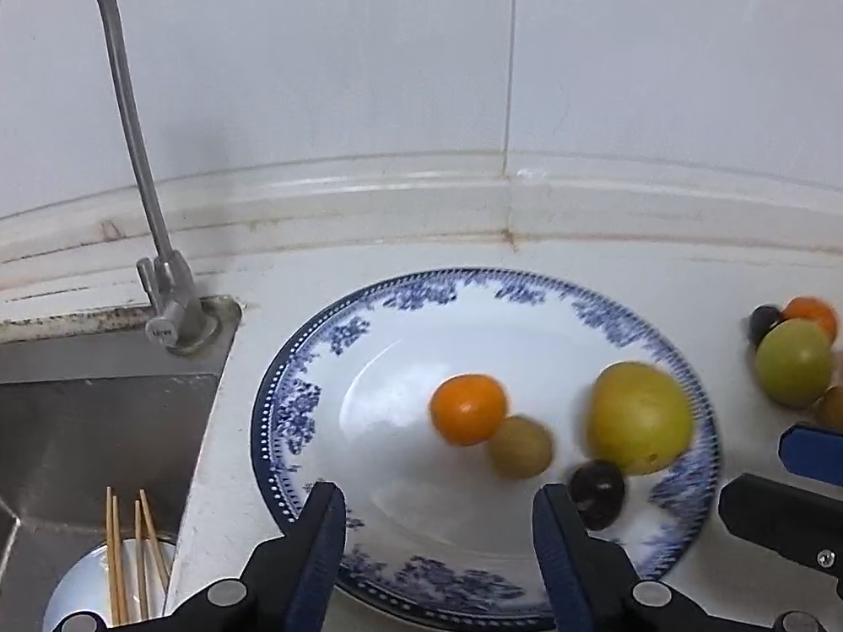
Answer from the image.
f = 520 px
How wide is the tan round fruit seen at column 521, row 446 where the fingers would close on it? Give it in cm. Looks like 3 centimeters.
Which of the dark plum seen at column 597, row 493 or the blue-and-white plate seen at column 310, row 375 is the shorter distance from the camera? It looks like the dark plum is nearer.
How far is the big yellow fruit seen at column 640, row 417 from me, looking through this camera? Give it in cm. The big yellow fruit seen at column 640, row 417 sits about 19 centimeters away.
